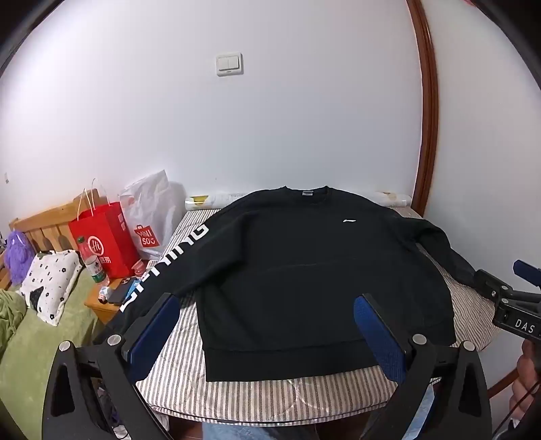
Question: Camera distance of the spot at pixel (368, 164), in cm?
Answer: Approx. 69.0 centimetres

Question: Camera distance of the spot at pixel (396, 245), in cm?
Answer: Approx. 46.6 centimetres

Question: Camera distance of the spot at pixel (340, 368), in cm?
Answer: Approx. 23.1 centimetres

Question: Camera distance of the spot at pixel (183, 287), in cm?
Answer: Approx. 34.4 centimetres

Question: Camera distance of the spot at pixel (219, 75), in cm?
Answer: Approx. 52.3 centimetres

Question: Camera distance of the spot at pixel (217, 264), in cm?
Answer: Approx. 39.5 centimetres

